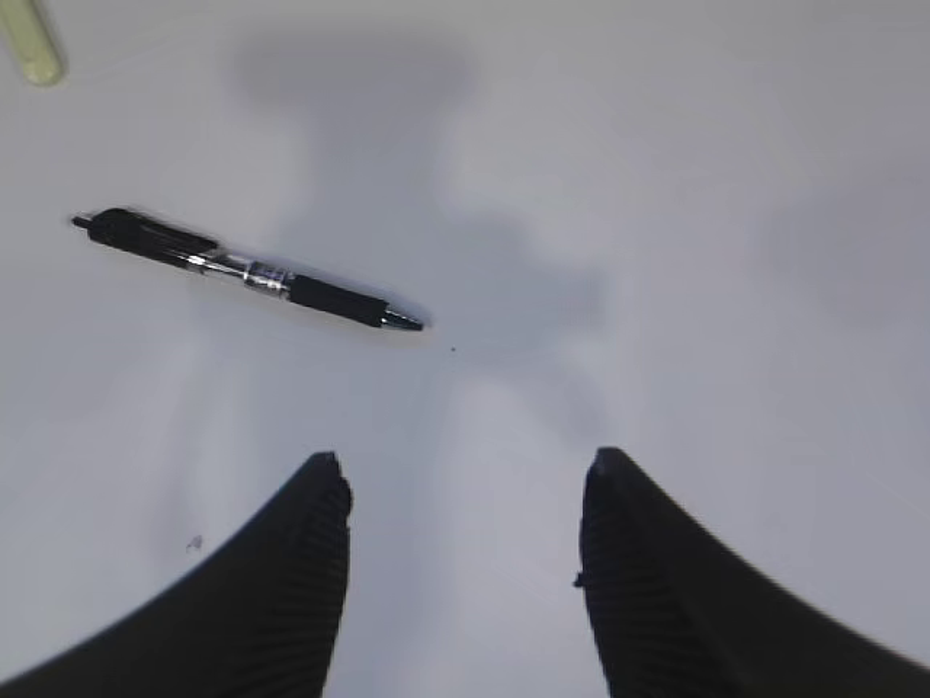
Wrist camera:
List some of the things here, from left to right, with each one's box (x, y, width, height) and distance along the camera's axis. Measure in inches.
1. pale yellow plastic object: [0, 0, 62, 86], 11.6 in
2. black pen: [73, 208, 350, 124], 11.3 in

